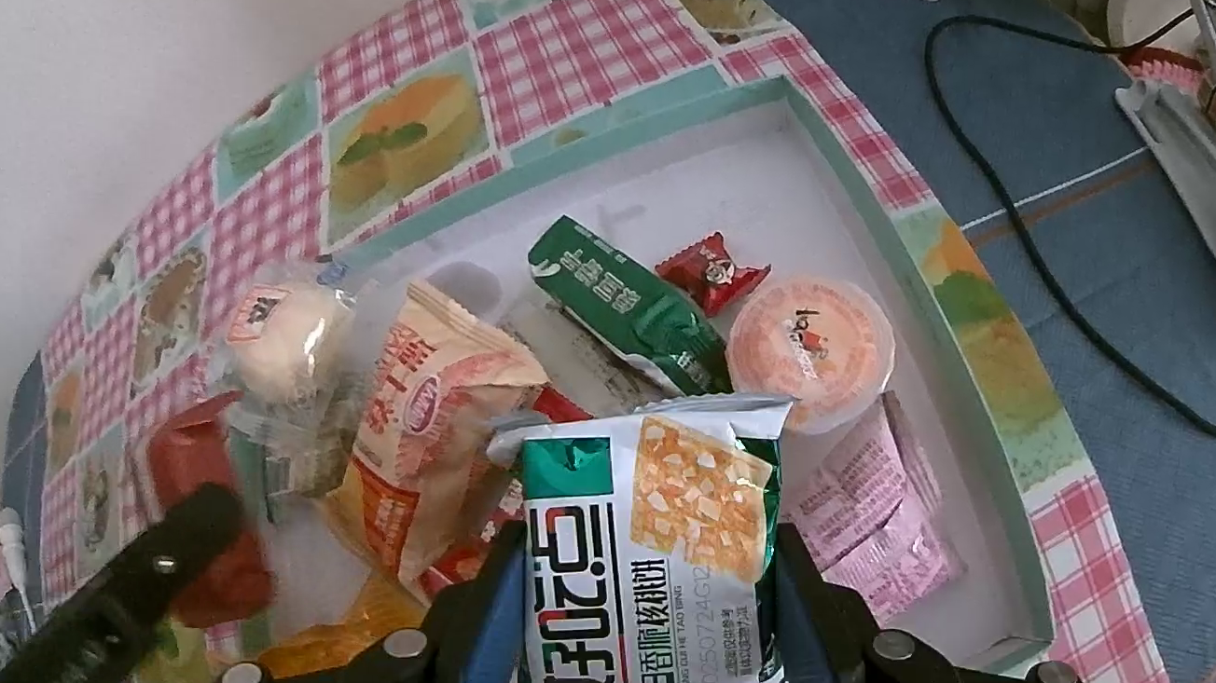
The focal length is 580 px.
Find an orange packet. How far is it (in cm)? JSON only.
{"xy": [437, 436], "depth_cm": 16.5}
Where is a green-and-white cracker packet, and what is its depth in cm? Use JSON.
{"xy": [652, 557], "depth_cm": 10.8}
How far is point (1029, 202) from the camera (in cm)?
19.5
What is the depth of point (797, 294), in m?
0.165
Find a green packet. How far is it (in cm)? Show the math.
Location: (624, 306)
Edge pixels: (608, 349), (661, 279)
Apparent size = sqrt((661 - 608)**2 + (349 - 279)**2) = 88 px
Physical size ~ 2.6 cm
Distance = focal length * physical size / apparent size = 580 * 2.6 / 88 = 17.1 cm
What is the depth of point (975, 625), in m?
0.149
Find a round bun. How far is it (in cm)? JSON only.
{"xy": [283, 334], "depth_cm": 19.7}
